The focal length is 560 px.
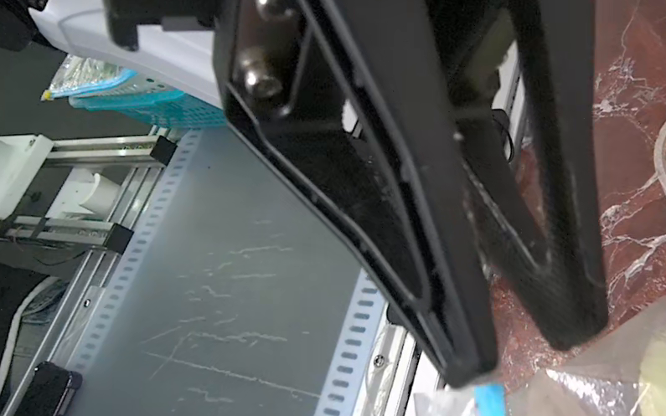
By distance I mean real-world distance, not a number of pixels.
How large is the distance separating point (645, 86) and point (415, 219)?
426 millimetres

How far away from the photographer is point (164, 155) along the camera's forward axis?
0.840 meters

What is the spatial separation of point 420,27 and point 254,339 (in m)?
0.529

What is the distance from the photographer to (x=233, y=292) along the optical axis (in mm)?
640

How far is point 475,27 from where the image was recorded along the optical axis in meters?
0.118

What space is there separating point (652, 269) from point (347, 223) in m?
0.337

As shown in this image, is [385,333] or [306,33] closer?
[306,33]

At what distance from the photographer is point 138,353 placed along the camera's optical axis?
2.269ft

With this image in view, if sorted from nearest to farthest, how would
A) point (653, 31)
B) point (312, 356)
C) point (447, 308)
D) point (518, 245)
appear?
point (447, 308) → point (518, 245) → point (653, 31) → point (312, 356)

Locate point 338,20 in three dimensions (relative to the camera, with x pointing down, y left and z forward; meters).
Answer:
(-0.026, -0.002, 0.085)

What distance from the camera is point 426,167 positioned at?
0.278ft

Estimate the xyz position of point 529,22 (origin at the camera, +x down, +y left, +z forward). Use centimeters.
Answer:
(-3.2, -3.6, 9.9)

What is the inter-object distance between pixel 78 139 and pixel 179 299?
453 millimetres

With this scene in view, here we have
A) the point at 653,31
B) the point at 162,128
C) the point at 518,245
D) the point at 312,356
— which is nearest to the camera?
the point at 518,245

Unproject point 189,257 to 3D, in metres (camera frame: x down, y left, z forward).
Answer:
(0.050, 0.148, 0.714)

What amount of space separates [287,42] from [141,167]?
2.587 feet

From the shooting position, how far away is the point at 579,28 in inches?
3.78

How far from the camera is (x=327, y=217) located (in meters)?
0.119

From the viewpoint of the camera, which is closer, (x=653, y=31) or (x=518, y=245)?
(x=518, y=245)

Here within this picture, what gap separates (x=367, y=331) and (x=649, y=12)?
1.212ft

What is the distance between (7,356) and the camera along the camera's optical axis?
96.5cm

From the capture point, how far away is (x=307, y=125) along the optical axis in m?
0.130
